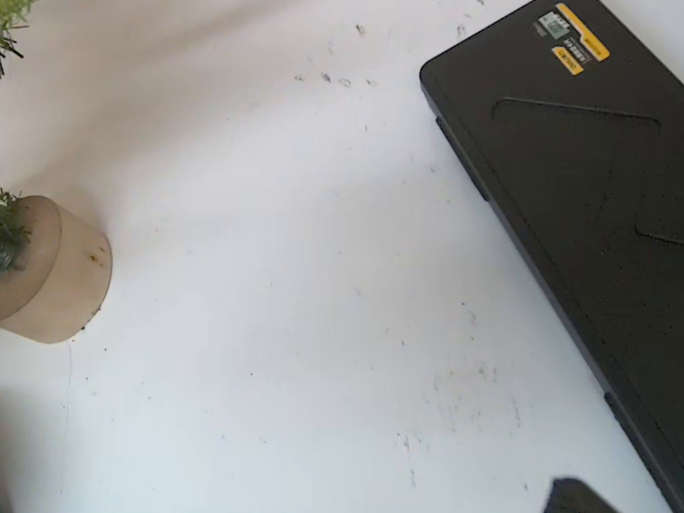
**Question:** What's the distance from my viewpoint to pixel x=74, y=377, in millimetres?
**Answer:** 327

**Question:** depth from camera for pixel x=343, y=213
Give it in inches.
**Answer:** 12.4

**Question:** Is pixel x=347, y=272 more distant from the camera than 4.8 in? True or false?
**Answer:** True.

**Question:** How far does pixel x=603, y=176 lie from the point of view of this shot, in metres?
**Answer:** 0.263

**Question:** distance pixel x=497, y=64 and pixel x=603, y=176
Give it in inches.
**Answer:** 3.0

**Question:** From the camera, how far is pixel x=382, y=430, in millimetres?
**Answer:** 272

